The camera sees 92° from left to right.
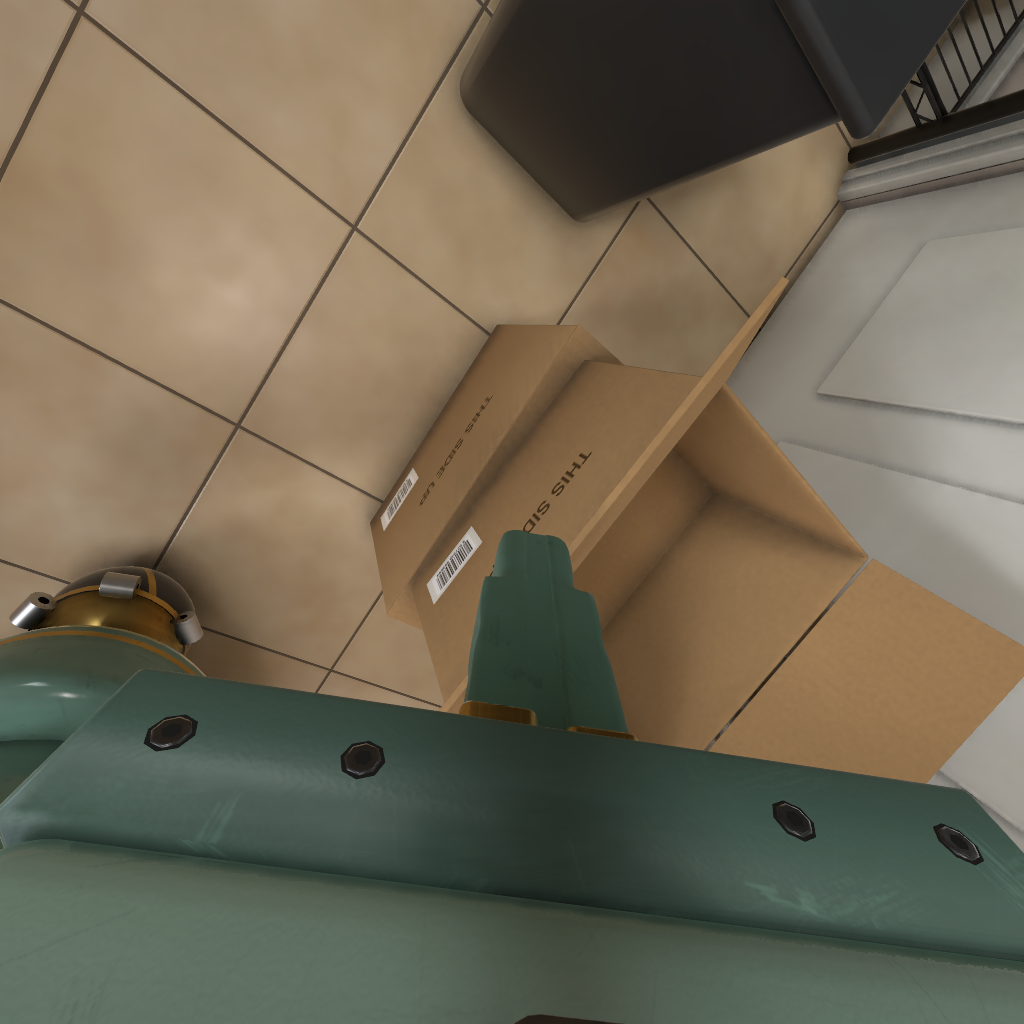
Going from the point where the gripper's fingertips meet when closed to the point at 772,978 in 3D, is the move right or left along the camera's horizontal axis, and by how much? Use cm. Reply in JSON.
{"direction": "right", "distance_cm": 1.7}

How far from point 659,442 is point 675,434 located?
0.050 m

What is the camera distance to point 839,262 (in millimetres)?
796

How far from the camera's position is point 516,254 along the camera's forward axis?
701 millimetres

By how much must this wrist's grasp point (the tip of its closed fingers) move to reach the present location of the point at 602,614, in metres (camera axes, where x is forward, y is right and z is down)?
(0.466, 0.109, 0.114)

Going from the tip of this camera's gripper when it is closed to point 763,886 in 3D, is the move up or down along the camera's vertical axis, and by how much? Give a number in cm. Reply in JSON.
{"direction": "down", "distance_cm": 2.3}

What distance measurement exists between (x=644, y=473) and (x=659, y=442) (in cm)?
4.7

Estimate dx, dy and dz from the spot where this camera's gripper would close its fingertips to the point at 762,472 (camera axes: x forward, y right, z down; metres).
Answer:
(0.268, 0.209, -0.049)

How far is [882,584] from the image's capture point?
426 mm

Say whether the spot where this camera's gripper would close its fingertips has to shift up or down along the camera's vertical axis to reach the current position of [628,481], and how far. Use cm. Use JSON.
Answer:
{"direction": "up", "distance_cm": 2.8}

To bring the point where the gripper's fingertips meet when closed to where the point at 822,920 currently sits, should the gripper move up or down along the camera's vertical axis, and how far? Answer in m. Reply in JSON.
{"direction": "down", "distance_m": 0.025}

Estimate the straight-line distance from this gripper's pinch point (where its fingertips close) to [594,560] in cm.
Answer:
44.5

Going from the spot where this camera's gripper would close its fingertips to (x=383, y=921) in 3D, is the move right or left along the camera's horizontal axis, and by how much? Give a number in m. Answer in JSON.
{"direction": "left", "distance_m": 0.016}

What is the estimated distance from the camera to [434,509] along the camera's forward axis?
1.844ft

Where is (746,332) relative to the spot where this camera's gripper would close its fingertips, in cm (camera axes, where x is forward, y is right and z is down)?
(5.0, 9.1, -8.9)

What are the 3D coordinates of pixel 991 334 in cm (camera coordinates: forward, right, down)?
(55.5, 54.2, -20.1)

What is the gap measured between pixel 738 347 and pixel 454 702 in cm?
19.9

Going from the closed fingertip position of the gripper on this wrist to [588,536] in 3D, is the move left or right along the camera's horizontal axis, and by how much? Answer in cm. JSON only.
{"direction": "right", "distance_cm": 2.9}

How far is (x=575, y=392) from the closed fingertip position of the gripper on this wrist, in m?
0.352

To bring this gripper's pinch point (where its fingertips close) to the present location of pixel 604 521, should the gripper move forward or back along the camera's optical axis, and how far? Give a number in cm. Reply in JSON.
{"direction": "forward", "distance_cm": 9.1}
